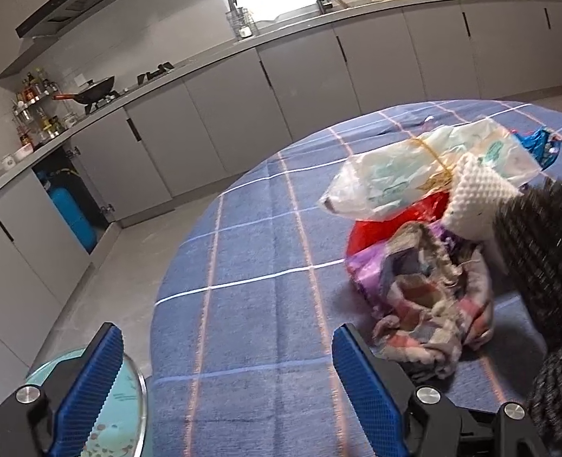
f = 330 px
Along the viewing direction, how far away is the blue checked tablecloth located at (252, 265)? It's about 29.9 centimeters away.
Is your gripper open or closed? Open
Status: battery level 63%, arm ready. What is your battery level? My battery level is 63%.
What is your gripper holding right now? Nothing
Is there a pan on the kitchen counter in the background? Yes, there is a pan on the counter.
Using depth, how far is the surface at (336, 298) from the crumpled patterned rag located at (431, 309)? Estimated: 8.9 centimeters.
Along the viewing direction, how far away is the crumpled patterned rag located at (431, 309)? Somewhere near 16.1 centimeters.
